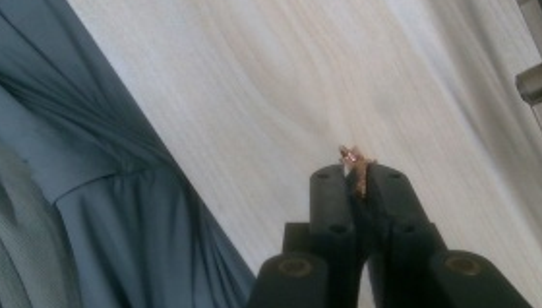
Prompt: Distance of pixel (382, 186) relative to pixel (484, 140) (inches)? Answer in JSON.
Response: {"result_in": 3.4}

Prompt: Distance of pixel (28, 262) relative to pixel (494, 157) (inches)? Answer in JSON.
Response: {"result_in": 8.8}

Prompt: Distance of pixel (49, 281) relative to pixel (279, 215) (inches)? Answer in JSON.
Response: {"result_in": 5.1}

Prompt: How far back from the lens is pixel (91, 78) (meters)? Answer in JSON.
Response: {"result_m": 0.244}

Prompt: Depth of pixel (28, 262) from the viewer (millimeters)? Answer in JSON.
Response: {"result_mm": 219}

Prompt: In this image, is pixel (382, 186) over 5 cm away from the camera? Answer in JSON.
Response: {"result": true}

